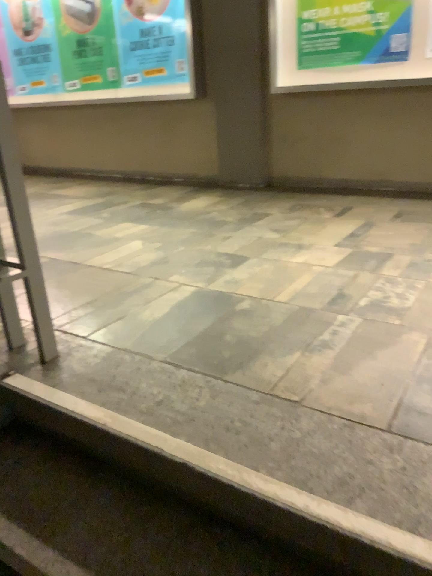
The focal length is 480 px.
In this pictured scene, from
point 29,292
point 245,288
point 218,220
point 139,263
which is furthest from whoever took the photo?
point 218,220

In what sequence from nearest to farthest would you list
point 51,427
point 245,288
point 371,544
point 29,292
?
point 371,544, point 51,427, point 29,292, point 245,288

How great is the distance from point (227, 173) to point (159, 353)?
10.0ft

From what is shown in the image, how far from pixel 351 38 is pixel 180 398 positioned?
3166mm

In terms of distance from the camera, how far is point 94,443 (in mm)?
1326

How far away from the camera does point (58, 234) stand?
121 inches

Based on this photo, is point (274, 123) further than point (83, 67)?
No

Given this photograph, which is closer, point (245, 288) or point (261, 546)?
point (261, 546)

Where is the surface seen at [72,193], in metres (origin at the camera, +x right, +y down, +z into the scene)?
(-1.28, -0.79, 4.33)

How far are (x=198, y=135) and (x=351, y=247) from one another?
2.52 metres

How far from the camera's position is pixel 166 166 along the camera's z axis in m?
4.82

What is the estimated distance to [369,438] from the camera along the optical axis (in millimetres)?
1138

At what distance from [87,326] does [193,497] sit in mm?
831

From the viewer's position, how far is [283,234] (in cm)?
277

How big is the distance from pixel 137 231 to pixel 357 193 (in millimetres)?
1773

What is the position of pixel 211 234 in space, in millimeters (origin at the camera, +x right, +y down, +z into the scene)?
(-21, -282, 2861)

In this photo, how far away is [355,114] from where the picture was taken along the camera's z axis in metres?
3.67

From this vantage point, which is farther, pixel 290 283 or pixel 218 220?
pixel 218 220

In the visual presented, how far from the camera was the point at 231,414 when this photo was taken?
126 cm

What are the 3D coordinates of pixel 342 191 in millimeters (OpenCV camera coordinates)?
(1007, -717, 3832)

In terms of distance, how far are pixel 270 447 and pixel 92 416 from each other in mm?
487

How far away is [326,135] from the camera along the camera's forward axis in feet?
12.6

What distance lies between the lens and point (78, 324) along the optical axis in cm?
181
